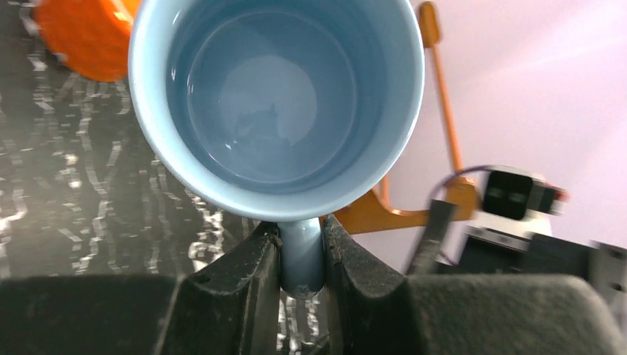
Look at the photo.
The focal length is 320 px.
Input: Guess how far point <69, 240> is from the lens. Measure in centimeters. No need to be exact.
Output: Approximately 26 centimeters.
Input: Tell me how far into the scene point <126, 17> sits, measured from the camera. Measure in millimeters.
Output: That's 257 millimeters.
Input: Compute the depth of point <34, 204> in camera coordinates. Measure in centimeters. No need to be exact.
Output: That's 25 centimeters.
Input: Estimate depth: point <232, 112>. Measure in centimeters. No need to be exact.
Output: Approximately 14 centimeters.
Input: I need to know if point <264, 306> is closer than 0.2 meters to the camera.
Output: Yes.
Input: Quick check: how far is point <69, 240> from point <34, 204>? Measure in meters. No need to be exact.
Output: About 0.04 meters, straight-line.
